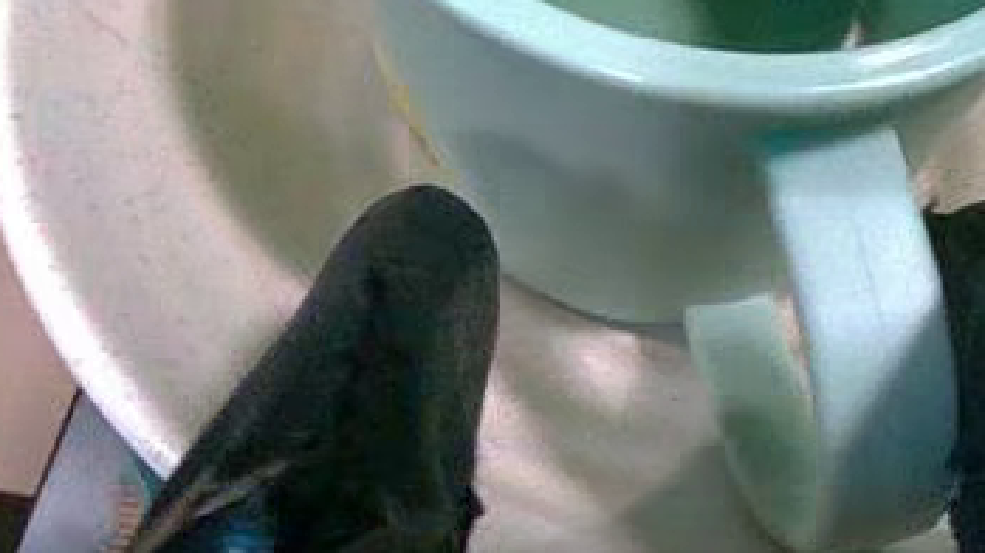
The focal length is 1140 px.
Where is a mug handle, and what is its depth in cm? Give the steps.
Pixel: (842, 339)
Endpoints: (769, 161), (885, 548)
Span in pixels = √((885 - 769)² + (548 - 161)²) = 404 px
Actual span ≈ 3.3 cm
Depth = focal length · actual span / span in pixels = 1140 · 3.3 / 404 = 9.3 cm
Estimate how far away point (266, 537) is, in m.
0.060
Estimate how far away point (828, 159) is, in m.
0.090
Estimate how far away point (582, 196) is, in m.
0.114
